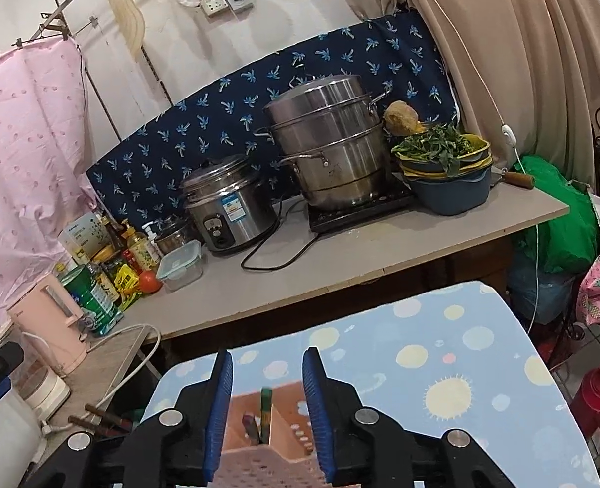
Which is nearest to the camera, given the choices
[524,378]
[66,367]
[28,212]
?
[524,378]

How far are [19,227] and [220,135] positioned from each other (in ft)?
2.54

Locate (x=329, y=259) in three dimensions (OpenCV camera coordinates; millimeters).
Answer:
(66, 33, 678)

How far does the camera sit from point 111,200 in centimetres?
114.1

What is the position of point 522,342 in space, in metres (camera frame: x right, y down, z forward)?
(0.316, 0.123, 0.332)

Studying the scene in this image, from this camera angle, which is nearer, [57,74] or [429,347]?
[429,347]

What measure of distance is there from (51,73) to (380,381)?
1474 mm

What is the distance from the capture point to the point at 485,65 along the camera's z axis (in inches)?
28.52

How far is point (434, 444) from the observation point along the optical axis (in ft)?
0.21

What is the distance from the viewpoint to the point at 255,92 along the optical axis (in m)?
0.96

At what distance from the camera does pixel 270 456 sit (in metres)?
0.21

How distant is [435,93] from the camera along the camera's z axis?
850mm

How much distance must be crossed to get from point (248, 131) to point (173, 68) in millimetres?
436

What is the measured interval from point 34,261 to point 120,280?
324 mm

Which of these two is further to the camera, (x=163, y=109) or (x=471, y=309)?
(x=163, y=109)

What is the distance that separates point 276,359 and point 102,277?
73.0 centimetres

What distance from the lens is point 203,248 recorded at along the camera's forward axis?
107.7cm

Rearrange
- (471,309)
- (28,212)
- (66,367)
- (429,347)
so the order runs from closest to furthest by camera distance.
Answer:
1. (429,347)
2. (471,309)
3. (66,367)
4. (28,212)

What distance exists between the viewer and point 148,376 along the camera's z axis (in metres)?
0.68

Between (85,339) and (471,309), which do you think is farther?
(85,339)

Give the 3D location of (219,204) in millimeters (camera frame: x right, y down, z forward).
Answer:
(-222, -113, 838)

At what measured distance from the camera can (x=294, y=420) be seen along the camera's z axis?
0.913 ft

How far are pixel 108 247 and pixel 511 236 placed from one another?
4.492 ft
